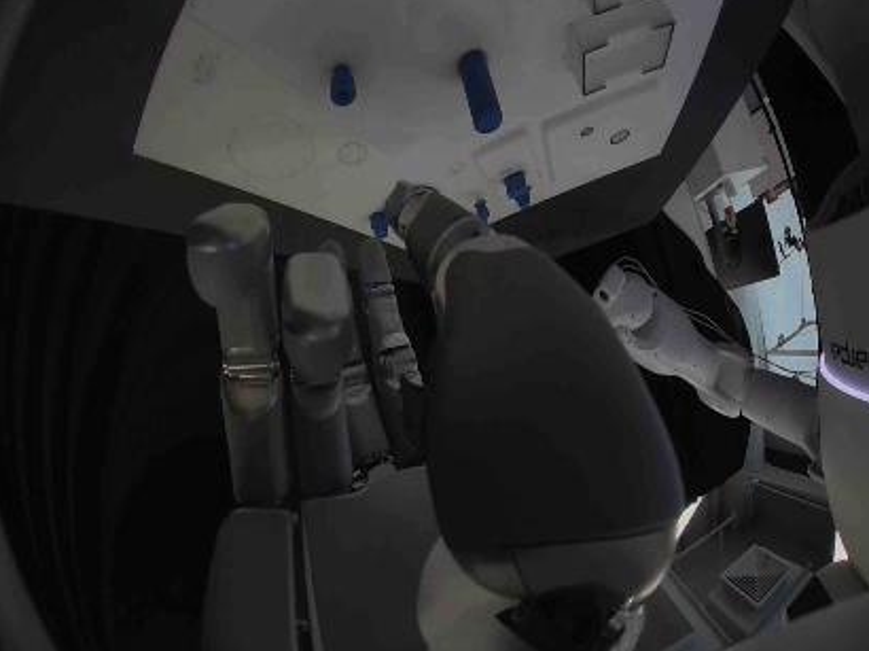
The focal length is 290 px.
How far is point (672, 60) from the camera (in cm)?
16.1
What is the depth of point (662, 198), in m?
0.493
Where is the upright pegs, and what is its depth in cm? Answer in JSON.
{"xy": [471, 92], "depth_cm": 13.8}
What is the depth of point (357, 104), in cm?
15.1
